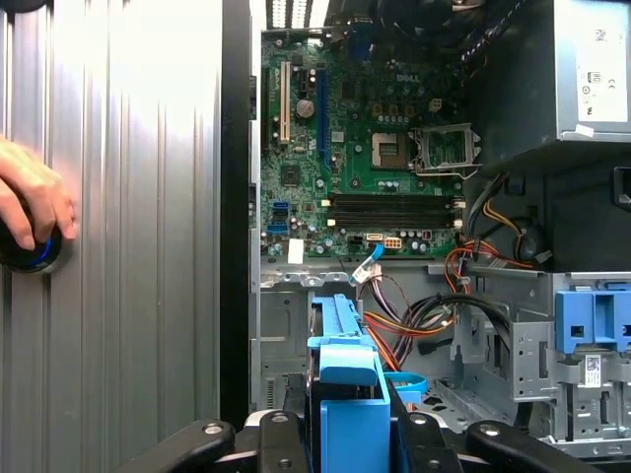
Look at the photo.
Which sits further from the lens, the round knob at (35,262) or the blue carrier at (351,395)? the round knob
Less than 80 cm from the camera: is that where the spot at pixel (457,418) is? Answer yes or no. yes
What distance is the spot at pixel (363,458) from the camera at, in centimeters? 11.6 cm
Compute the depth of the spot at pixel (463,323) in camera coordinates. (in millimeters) 396 mm
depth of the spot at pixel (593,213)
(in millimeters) 388 mm
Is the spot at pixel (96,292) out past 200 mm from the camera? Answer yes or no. yes
